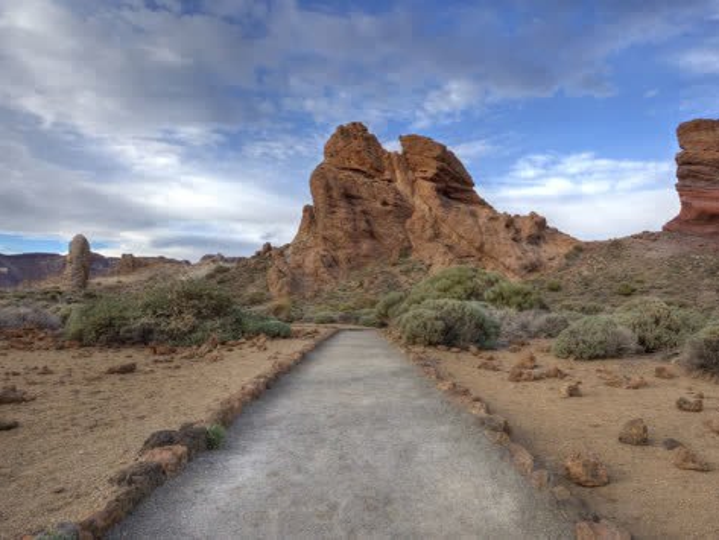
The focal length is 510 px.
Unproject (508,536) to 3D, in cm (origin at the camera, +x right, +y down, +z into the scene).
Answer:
(95, 170, 317)

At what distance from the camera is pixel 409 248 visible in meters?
43.0

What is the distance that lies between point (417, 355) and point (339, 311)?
19.0m

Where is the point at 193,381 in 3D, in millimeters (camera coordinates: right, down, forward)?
(-2735, 1840, 8561)

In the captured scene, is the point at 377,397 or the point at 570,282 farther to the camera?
the point at 570,282

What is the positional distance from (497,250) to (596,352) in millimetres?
27267

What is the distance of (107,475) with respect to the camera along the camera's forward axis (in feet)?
13.7

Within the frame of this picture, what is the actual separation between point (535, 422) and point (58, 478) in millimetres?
4770

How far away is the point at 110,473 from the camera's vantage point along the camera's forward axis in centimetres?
419

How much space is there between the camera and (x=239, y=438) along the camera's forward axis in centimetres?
518

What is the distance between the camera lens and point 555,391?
7.67 metres

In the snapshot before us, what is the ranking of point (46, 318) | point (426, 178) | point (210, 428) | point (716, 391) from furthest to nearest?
1. point (426, 178)
2. point (46, 318)
3. point (716, 391)
4. point (210, 428)

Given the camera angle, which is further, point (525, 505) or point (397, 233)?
point (397, 233)

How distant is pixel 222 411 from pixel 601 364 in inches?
318

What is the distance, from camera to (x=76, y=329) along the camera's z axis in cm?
1308

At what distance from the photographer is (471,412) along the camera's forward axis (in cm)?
578

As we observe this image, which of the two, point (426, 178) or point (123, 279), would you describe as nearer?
point (426, 178)

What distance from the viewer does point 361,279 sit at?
39936mm

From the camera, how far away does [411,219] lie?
43.0 metres

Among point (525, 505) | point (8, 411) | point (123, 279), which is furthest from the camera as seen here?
point (123, 279)

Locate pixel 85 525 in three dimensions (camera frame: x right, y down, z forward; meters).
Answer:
(-1.62, 1.52, 3.11)

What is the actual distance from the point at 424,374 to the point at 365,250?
3439 cm

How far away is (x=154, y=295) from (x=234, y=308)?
260 cm
